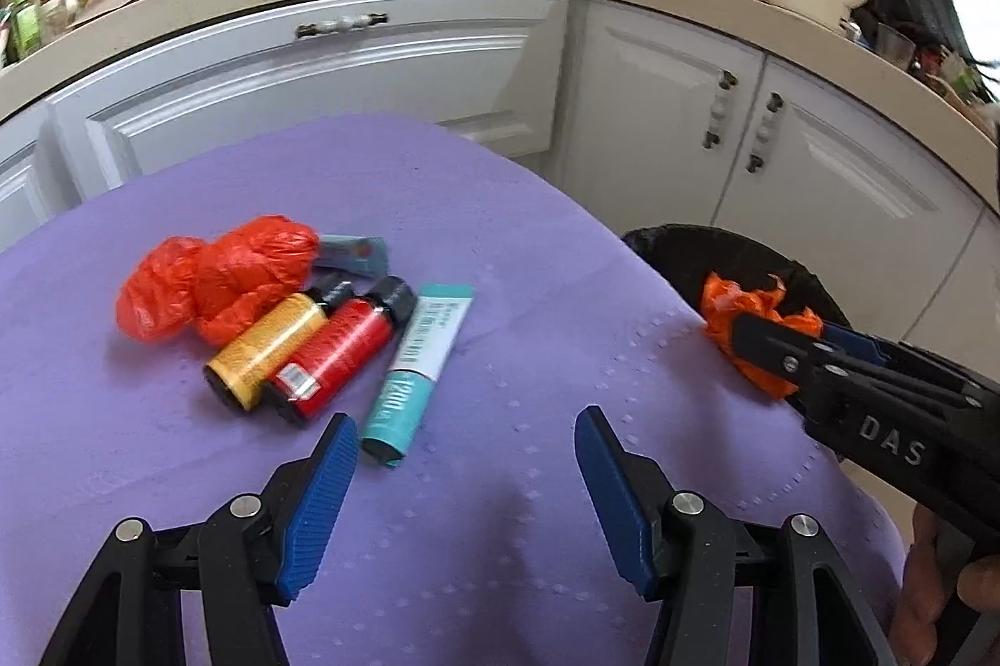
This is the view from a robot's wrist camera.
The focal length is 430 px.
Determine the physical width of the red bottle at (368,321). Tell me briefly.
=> Measured across, the red bottle at (368,321) comes to 2.1 cm.
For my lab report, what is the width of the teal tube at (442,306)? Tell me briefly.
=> Edge to edge, the teal tube at (442,306) spans 1.7 cm.
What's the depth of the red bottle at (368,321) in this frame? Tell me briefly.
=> In this image, the depth of the red bottle at (368,321) is roughly 15.8 cm.
